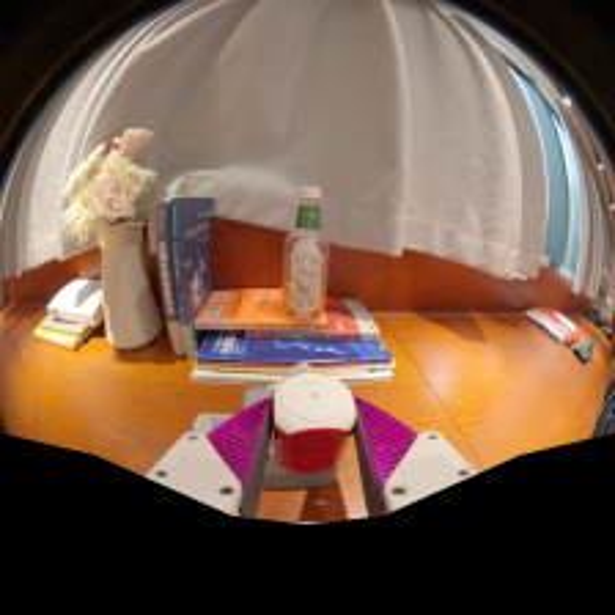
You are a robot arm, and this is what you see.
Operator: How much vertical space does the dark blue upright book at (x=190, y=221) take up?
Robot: roughly 9.1 inches
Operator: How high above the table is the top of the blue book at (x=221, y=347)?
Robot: roughly 1.1 inches
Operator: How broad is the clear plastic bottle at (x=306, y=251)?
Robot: roughly 2.4 inches
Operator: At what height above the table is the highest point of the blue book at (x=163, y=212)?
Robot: roughly 8.8 inches
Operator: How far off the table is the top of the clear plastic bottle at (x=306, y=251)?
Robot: roughly 9.5 inches
